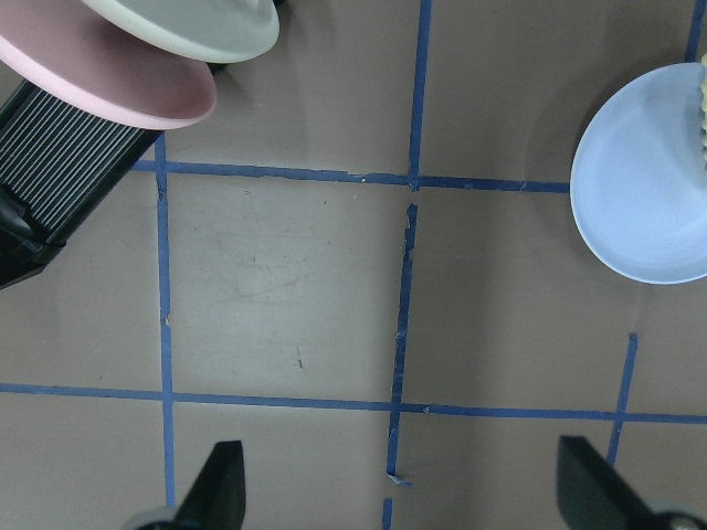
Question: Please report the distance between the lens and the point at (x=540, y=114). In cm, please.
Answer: 47.7

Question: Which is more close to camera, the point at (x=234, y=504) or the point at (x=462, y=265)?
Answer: point at (x=234, y=504)

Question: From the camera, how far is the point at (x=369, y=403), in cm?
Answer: 54.4

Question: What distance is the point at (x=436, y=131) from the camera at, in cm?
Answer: 48.0

